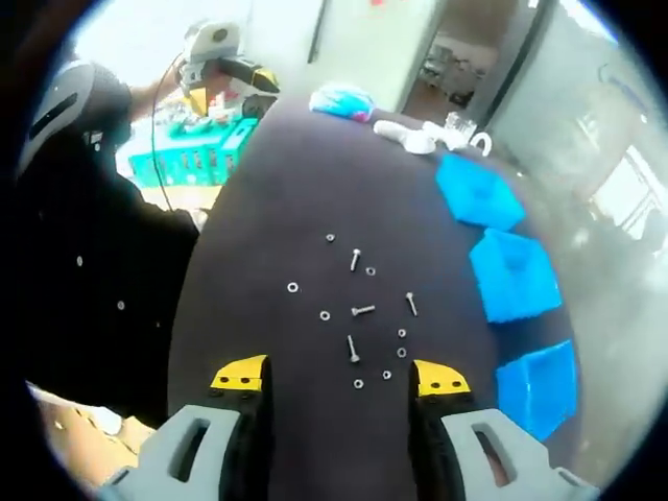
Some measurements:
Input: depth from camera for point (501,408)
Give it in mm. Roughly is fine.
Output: 166 mm
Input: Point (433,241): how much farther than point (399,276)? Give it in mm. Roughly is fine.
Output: 41 mm
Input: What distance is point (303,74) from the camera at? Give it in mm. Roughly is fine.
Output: 1169 mm
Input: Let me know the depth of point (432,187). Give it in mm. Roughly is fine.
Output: 354 mm
